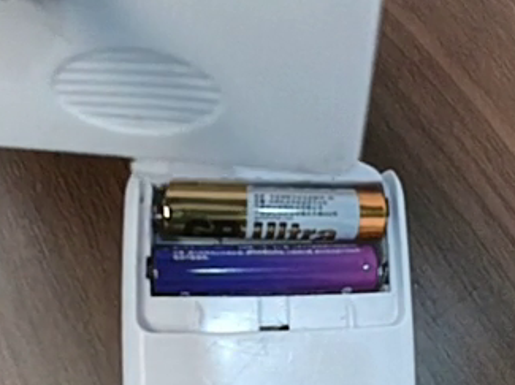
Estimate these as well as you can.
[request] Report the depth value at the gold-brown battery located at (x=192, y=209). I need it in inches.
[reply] 3.8 inches
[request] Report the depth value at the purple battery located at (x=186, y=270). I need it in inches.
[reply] 3.7 inches
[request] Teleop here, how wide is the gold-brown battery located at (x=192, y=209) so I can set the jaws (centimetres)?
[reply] 1.0 centimetres
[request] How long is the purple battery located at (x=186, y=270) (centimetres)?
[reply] 4.3 centimetres
